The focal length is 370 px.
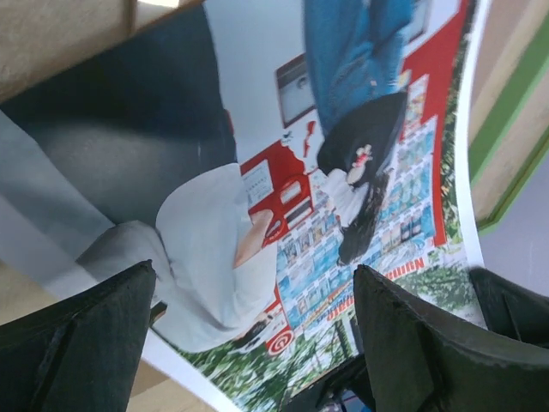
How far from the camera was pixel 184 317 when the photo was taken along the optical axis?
0.211 meters

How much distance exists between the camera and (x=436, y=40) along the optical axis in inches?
8.53

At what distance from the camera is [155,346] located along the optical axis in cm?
20.8

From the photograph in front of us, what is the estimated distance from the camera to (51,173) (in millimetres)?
121

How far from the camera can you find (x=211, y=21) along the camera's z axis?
0.414 ft

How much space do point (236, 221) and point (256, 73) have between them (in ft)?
0.249

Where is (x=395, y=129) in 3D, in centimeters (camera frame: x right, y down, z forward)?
(7.9, -5.0, 24.1)

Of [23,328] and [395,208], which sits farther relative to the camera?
[395,208]

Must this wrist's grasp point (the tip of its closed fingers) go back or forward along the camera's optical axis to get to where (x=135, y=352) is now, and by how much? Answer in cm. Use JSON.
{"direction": "back", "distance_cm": 2.3}

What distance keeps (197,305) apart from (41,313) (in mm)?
125

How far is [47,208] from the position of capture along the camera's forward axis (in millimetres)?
127

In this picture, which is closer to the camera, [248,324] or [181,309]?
[181,309]

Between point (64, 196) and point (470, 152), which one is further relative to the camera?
point (470, 152)

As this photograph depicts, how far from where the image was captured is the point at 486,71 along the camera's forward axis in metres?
0.298

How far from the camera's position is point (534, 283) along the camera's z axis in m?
0.685

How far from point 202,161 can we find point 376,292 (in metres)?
0.089

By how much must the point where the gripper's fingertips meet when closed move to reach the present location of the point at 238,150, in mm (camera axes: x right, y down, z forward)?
(-8, -51, 19)

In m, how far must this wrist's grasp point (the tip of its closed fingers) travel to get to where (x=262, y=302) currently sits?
0.117

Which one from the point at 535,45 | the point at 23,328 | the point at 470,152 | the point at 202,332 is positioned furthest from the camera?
the point at 470,152

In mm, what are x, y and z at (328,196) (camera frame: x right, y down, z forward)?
(34, -6, 236)

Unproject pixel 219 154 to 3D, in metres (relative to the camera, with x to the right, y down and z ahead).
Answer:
(-0.024, -0.023, 0.161)

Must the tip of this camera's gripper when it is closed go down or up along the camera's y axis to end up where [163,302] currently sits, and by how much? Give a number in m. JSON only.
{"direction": "down", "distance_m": 0.025}

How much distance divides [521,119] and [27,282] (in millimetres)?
533

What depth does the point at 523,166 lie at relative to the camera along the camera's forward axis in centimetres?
61.7

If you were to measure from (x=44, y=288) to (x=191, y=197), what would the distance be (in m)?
0.068

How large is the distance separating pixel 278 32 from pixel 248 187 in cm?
7.3

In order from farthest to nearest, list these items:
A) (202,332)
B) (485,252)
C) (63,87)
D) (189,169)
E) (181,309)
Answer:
(485,252), (202,332), (181,309), (189,169), (63,87)
